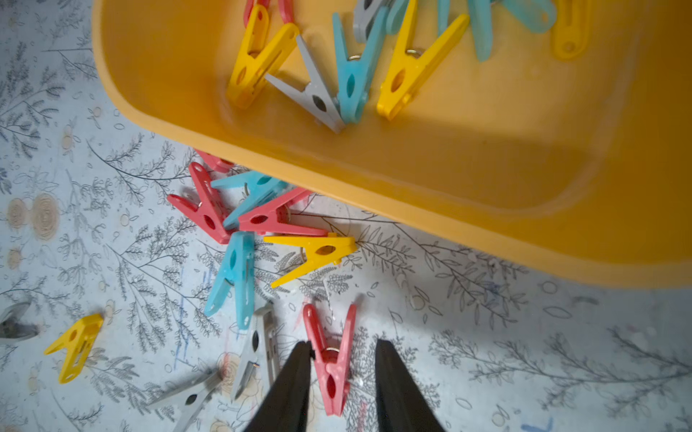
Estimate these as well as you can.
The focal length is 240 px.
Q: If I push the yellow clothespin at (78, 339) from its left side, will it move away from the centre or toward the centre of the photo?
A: Toward the centre
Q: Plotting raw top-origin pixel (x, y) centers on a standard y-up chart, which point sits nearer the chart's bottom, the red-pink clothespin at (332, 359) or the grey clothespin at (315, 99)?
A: The grey clothespin
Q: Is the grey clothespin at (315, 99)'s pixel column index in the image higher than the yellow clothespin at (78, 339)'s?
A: Yes
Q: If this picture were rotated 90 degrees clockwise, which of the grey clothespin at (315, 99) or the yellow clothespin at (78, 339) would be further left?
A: The yellow clothespin
